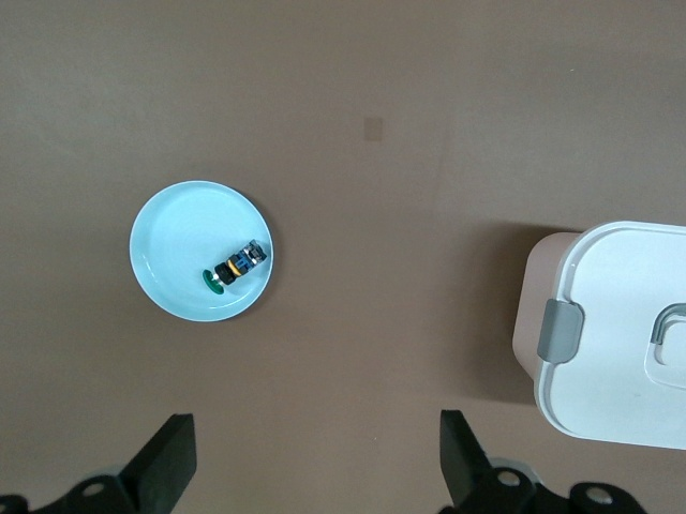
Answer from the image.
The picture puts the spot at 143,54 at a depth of 51.4 centimetres.
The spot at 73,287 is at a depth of 55.9 centimetres.
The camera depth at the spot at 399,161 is 53.9 centimetres.
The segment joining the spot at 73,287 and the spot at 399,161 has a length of 47.0 centimetres.
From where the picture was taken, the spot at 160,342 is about 57.3 centimetres away.
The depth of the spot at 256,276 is 55.2 centimetres.
